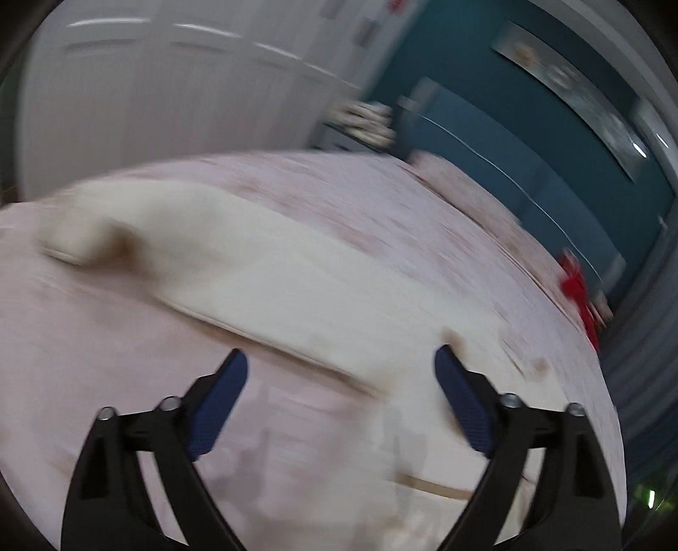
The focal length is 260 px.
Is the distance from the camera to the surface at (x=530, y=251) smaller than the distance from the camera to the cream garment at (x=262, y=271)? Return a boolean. False
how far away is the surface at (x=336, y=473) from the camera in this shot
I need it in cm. Looks like 15.5 cm.
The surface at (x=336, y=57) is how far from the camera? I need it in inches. That's 44.8 in.
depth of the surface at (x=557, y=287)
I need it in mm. It's roughly 1063 mm from the lens.
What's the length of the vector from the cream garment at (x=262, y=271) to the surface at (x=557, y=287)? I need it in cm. 151.2 cm
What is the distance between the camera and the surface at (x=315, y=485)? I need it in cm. About 14.2 cm.
